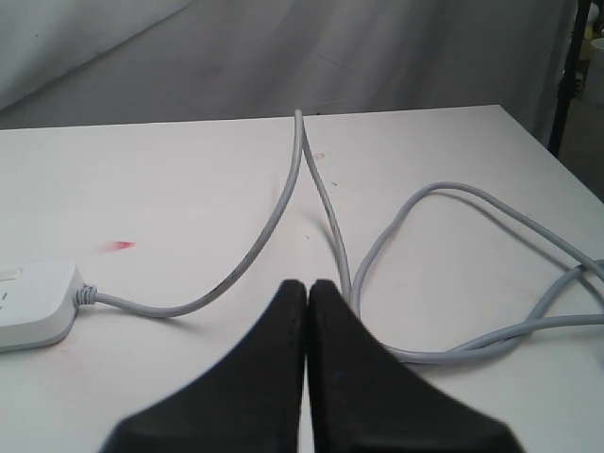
Prompt: Report the point-to-point distance between pixel (536, 391) and pixel (245, 307). I need it in centimeters. Return JSON.
Response: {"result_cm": 21.0}

Prompt: Please tell me the depth of pixel (92, 437) as seen from the camera. I need it in centimeters. Return JSON.
Response: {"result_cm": 28.3}

Prompt: What's the depth to pixel (239, 89), in centimeters? Return JSON.
Response: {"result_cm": 94.7}

Prompt: Where along the depth axis is pixel (536, 391), counting from the camera, in centimeters? Return JSON.
Response: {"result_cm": 30.1}

Prompt: What distance is pixel (467, 300) from the camera at, in centimeters? Return JSON.
Response: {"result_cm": 37.0}

Prompt: What's the as-the-crow-flies distance from pixel (467, 300) to pixel (239, 89), in centimeters? Return JSON.
Response: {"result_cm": 70.5}

Prompt: How far does pixel (78, 75) lie from the point of view of this shot, in centimeters? Return JSON.
Response: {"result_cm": 89.4}

Prompt: Estimate the distance from the camera to pixel (67, 214). I need it in centimeters. Return JSON.
Response: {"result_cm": 48.6}

